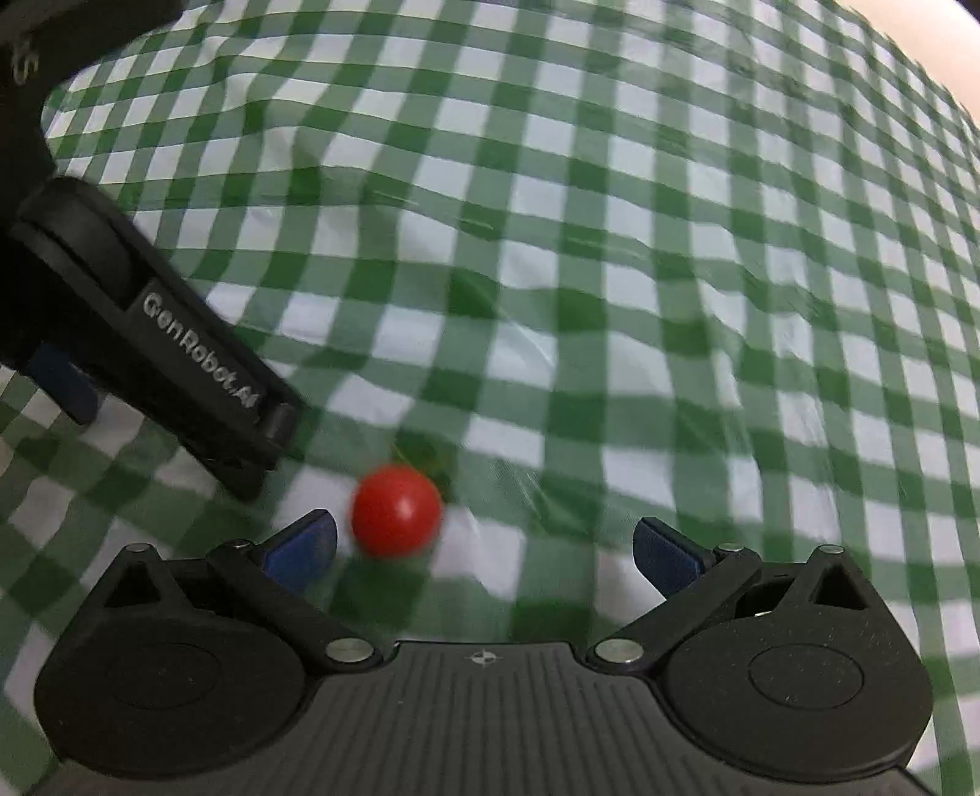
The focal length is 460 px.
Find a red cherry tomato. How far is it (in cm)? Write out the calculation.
Pixel: (396, 512)
Edge pixels: (396, 465), (396, 556)
Apparent span = 556 - 465 = 91 px
True span: about 3.2 cm
Distance = focal length * true span / apparent span = 460 * 3.2 / 91 = 16.2 cm
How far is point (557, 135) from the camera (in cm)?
28.4
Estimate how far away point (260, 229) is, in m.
0.266
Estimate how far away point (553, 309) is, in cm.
24.8
